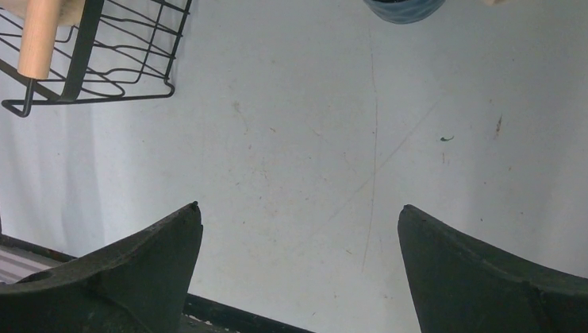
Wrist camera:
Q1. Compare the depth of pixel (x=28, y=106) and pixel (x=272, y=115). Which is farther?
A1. pixel (x=272, y=115)

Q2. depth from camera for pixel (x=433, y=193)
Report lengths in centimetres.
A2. 34.3

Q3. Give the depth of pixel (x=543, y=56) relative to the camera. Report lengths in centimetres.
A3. 29.2

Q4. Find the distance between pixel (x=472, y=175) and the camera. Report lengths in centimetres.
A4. 32.6

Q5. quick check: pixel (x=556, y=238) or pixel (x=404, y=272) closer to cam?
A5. pixel (x=556, y=238)

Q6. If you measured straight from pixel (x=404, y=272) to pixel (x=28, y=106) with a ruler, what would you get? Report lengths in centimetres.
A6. 37.5

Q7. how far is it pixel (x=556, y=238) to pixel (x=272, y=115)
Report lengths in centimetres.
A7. 31.0

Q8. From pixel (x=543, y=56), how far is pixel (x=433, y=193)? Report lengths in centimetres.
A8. 15.4

